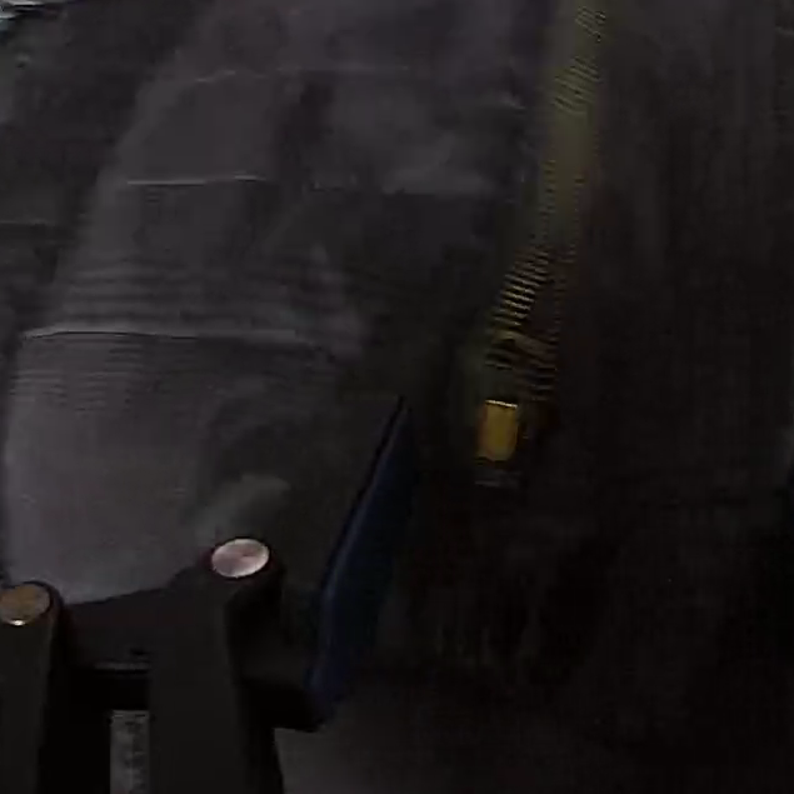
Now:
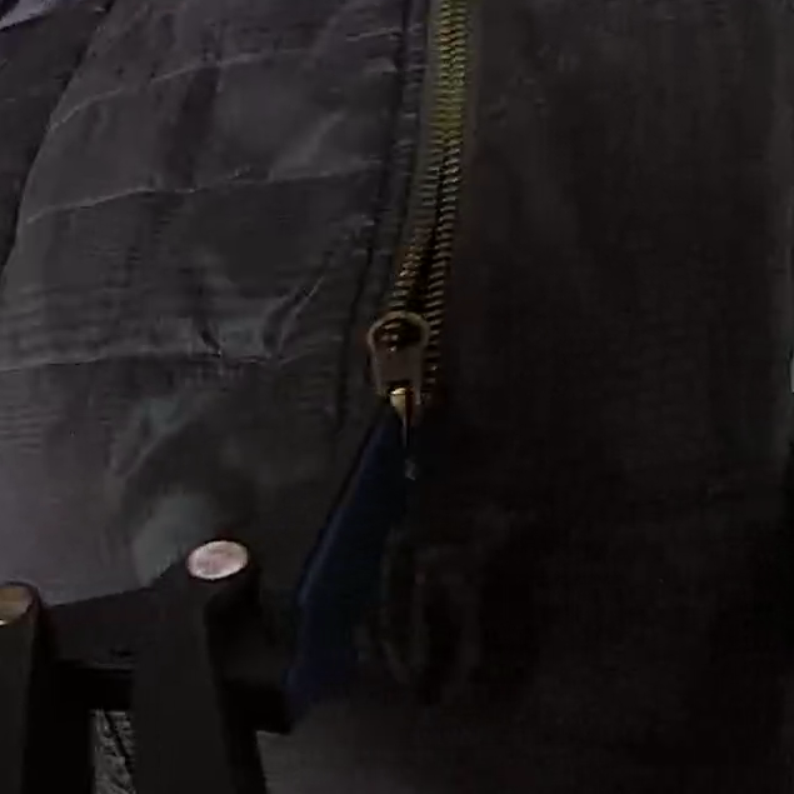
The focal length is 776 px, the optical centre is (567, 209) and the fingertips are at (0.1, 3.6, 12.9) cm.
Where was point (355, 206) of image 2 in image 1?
[470, 227]
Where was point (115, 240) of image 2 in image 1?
[215, 223]
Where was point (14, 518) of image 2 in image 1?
[62, 480]
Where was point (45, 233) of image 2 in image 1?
[134, 204]
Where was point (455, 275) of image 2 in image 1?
[569, 305]
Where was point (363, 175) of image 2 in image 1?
[480, 199]
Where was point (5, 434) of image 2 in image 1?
[65, 394]
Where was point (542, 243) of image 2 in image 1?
[660, 283]
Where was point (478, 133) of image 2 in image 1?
[595, 173]
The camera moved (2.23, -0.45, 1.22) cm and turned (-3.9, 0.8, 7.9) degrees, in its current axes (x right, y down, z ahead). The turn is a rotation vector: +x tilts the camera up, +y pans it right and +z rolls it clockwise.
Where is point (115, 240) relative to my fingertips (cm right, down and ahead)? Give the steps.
In image 1: (215, 223)
Lens distortion: too large to triangulate
Depth by eye: about 18.2 cm
Right of the camera: about -12.1 cm
Down from the camera: about 0.8 cm
From the fingertips = (right, down, depth) - fingertips = (-12.1, 0.8, 18.2) - (0.1, 3.6, 12.9) = (-12.2, -2.8, 5.3) cm
Between the fingers? no
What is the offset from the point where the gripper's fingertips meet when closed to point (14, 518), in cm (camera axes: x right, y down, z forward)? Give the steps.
In image 1: (62, 480)
Lens distortion: too large to triangulate
Depth by eye: about 15.6 cm
Right of the camera: about -14.8 cm
Down from the camera: about 8.2 cm
From the fingertips = (right, down, depth) - fingertips = (-14.8, 8.2, 15.6) - (0.1, 3.6, 12.9) = (-14.9, 4.6, 2.7) cm
Between the fingers? no
